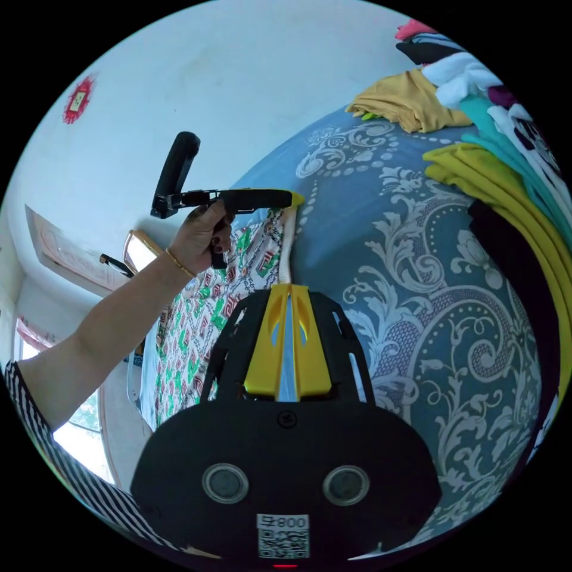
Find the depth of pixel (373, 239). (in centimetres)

Around 16.8cm

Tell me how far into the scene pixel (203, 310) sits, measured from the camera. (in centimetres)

Around 40.0cm

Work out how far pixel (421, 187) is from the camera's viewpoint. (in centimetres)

Around 14.1cm

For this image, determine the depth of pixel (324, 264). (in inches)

Around 8.0in

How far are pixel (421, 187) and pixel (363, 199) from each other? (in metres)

Around 0.081m

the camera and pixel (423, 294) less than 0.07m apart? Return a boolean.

False

